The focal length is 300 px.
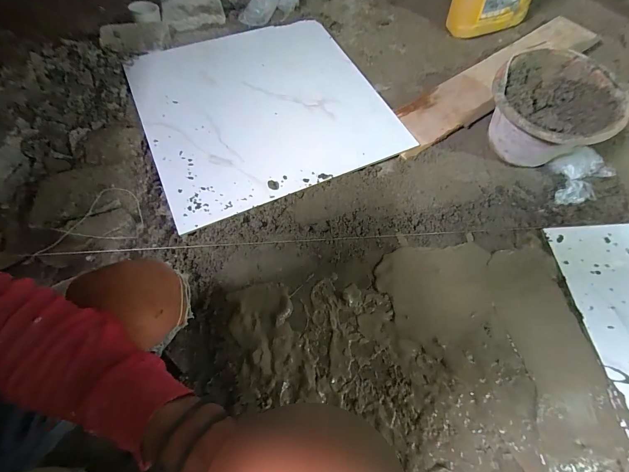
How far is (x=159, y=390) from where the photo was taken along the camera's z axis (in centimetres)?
23.3

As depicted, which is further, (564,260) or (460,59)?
(460,59)

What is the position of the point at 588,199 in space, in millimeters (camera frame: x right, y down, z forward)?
(626, -84, 692)

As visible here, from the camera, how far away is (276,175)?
69.0 centimetres

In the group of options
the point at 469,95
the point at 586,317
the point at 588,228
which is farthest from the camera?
the point at 469,95

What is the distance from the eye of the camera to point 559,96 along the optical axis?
689 mm

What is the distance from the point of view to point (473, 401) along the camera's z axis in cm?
50.0

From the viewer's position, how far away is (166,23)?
3.229 ft

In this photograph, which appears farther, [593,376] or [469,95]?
[469,95]

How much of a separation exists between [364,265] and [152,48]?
2.926ft

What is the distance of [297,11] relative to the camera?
0.998 metres

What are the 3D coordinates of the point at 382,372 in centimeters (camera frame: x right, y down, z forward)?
(11.6, 23.3, 52.1)

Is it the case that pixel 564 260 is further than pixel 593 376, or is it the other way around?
pixel 564 260

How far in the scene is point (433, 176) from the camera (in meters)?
0.726

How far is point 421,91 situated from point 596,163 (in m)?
0.458

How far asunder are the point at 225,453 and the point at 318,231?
0.461m

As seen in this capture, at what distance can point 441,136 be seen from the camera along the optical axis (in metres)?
0.778

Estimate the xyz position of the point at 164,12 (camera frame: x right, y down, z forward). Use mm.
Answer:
(-503, -753, 1025)

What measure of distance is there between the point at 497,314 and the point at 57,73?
1.268m

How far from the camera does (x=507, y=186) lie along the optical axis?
72.2 cm

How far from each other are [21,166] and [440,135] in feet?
3.545

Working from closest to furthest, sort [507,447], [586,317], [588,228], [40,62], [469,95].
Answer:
[507,447] < [586,317] < [588,228] < [469,95] < [40,62]

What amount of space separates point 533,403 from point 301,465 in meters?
0.497
